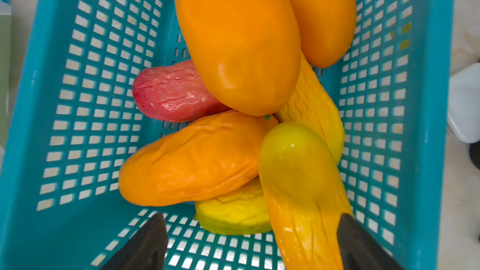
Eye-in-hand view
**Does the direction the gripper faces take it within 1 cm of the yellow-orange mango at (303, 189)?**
No

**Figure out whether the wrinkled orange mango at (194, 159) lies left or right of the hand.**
left

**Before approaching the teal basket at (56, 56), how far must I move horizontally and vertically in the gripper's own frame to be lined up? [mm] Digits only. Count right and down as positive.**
-135, -52

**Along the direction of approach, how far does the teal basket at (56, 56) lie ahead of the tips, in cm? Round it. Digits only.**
8

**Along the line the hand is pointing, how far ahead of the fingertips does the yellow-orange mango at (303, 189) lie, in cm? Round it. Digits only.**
3

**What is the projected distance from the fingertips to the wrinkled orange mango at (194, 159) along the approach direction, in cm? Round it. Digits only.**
6

